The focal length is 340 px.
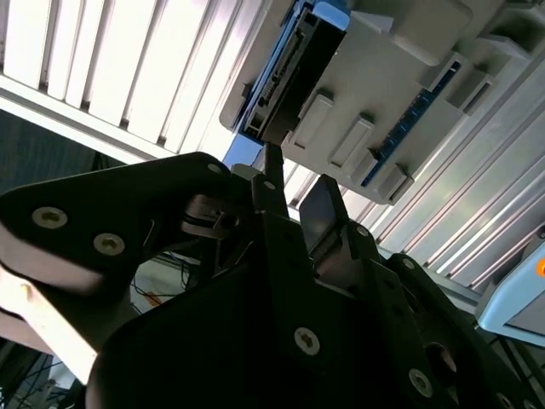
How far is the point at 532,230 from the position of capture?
40.1 cm

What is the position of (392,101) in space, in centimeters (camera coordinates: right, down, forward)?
(11.4, -9.5, 31.8)

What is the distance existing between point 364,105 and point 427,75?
59 mm

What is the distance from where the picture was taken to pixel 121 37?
29.9 centimetres

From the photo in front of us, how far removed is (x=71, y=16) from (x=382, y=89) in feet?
0.93

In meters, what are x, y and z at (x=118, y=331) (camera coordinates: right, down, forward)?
(-0.027, 0.023, 0.059)

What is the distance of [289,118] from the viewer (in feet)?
0.58

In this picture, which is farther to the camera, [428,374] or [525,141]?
[525,141]

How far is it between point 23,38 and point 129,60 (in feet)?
0.31

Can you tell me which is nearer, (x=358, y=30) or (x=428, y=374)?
(x=428, y=374)

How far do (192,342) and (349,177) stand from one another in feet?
1.04

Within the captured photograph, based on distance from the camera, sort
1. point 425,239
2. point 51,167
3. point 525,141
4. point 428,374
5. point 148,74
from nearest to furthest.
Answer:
point 428,374, point 148,74, point 525,141, point 425,239, point 51,167

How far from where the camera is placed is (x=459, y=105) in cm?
29.8

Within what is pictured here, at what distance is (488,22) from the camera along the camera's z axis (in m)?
0.28

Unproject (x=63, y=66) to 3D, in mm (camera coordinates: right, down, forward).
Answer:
(-195, -127, 313)

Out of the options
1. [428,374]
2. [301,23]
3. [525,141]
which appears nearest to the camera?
[428,374]

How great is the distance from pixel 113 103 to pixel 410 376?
348 millimetres

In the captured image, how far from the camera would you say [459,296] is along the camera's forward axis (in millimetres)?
466

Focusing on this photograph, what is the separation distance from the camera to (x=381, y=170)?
354 mm

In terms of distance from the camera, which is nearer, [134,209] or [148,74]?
[134,209]

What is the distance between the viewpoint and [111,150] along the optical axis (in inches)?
14.00

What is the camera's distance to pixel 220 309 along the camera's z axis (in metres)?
0.07

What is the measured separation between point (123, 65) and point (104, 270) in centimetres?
30.2
